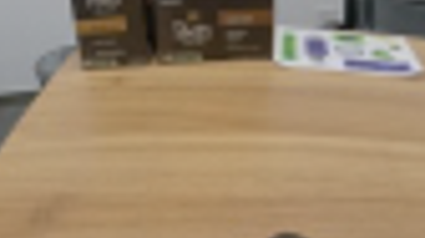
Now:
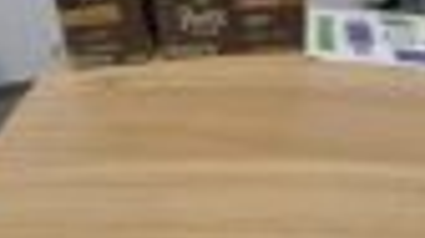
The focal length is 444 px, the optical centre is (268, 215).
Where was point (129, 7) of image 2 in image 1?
[134, 20]
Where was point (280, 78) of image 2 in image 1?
[253, 79]
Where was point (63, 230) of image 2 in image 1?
[89, 180]
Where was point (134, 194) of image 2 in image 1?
[144, 156]
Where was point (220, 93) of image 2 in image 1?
[206, 89]
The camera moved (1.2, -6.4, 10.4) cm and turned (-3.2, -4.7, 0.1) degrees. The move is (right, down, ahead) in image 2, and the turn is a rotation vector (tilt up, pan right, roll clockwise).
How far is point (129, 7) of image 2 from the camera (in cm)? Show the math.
In image 1: (134, 20)
Lens distortion: too large to triangulate
Depth ~ 38.7 cm
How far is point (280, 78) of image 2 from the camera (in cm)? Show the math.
In image 1: (253, 79)
Lens distortion: too large to triangulate
Depth ~ 40.4 cm
